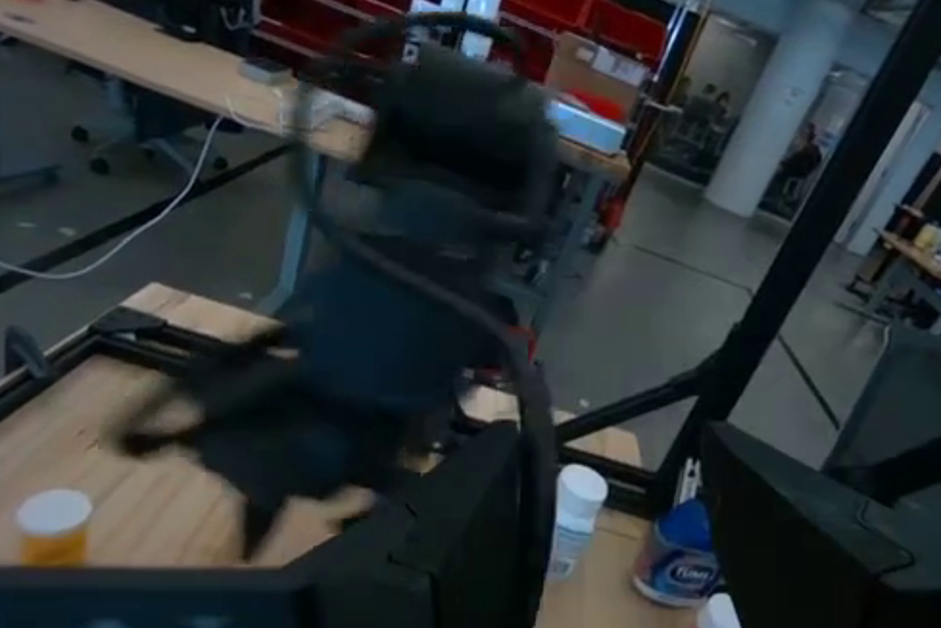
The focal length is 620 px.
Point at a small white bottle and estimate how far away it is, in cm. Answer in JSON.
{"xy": [582, 484], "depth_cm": 49.2}
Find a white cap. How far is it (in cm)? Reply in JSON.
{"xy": [52, 511], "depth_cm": 48.2}
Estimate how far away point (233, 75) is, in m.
2.469
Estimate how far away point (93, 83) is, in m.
4.093
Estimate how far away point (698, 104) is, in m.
5.895
